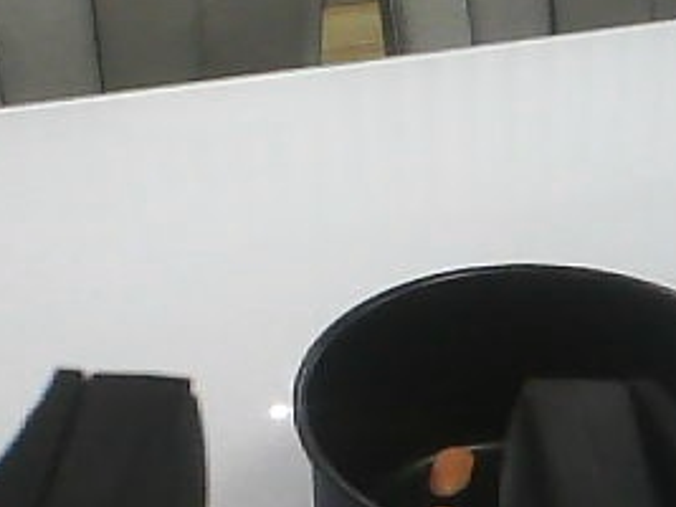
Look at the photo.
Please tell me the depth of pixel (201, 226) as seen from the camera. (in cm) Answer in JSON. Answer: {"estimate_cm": 73.8}
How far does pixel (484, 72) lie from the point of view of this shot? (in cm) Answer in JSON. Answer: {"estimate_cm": 93.2}
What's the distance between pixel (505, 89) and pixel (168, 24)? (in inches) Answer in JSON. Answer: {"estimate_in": 22.5}
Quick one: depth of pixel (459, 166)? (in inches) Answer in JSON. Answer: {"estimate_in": 31.2}
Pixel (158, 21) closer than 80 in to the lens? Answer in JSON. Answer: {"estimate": true}
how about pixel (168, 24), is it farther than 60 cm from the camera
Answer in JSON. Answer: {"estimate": true}
